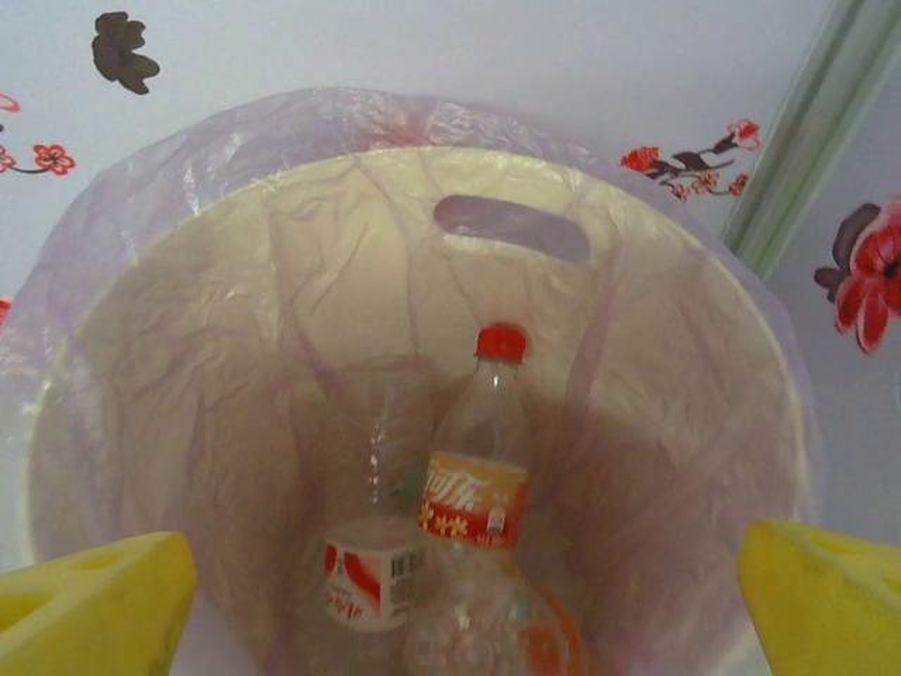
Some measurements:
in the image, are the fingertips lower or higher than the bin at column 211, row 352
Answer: Lower.
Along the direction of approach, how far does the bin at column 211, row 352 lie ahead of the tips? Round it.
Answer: About 18 cm.
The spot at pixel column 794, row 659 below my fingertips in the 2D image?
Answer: Yes.
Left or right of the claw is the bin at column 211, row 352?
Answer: Left.
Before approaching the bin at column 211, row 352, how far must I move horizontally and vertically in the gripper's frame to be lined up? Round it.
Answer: 13 cm to the left and 5 cm down.
